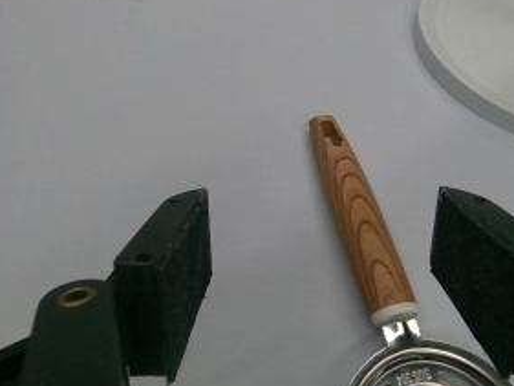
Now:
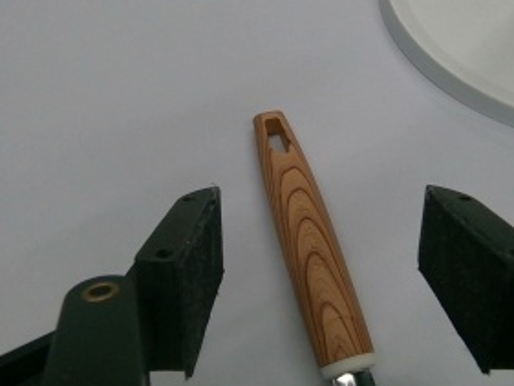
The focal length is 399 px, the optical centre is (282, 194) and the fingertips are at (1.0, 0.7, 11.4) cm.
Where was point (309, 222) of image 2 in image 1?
[360, 199]
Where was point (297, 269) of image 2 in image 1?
[350, 235]
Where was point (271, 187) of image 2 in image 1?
[326, 173]
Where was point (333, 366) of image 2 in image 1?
[383, 311]
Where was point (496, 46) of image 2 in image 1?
out of view
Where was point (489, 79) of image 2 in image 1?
[511, 100]
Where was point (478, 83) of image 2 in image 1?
[502, 103]
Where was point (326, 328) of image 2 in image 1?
[377, 280]
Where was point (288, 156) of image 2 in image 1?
[340, 149]
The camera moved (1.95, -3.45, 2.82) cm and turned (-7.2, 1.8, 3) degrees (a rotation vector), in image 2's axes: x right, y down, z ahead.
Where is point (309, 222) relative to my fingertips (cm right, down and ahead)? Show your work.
Same point in image 1: (360, 199)
Lens distortion: small
With the camera's turn undone = (360, 199) rotated by (7.2, -1.8, -3) degrees = (346, 145)
Parallax in y = 145 - 222 = -77 px
Pixels from centre = 145 - 194 = -49 px
Depth = (focal length · move down - pixels from centre · move ahead) / parallax = (399 · (-3.45) - (-49) · 2.82) / (-77) = (-1376.55 - (-138.18)) / (-77) = -1238.37 / (-77) = 16.1 cm
Right of the camera = (x - centre x) · depth / focal length = (309 - 282) · 16.1 / 399 = 1.1 cm
Down from the camera = (y - centre y) · depth / focal length = (222 - 194) · 16.1 / 399 = 1.1 cm
From the fingertips = (right, down, depth) - fingertips = (1.1, 1.1, 16.1) - (1.0, 0.7, 11.4) = (0.1, 0.4, 4.7) cm
Would closing now pinch that exact spot? no
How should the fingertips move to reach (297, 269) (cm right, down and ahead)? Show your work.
Same point in image 1: (350, 235)
Lens distortion: small
With the camera's turn undone = (350, 235) rotated by (7.2, -1.8, -3) degrees = (338, 181)
Parallax in y = 181 - 269 = -88 px
Pixels from centre = 181 - 194 = -13 px
Depth = (focal length · move down - pixels from centre · move ahead) / parallax = (399 · (-3.45) - (-13) · 2.82) / (-88) = (-1376.55 - (-36.66)) / (-88) = -1339.89 / (-88) = 15.2 cm
Right of the camera = (x - centre x) · depth / focal length = (297 - 282) · 15.2 / 399 = 0.6 cm
Down from the camera = (y - centre y) · depth / focal length = (269 - 194) · 15.2 / 399 = 2.9 cm
From the fingertips = (right, down, depth) - fingertips = (0.6, 2.9, 15.2) - (1.0, 0.7, 11.4) = (-0.4, 2.2, 3.8) cm
Would closing now pinch that exact spot? no
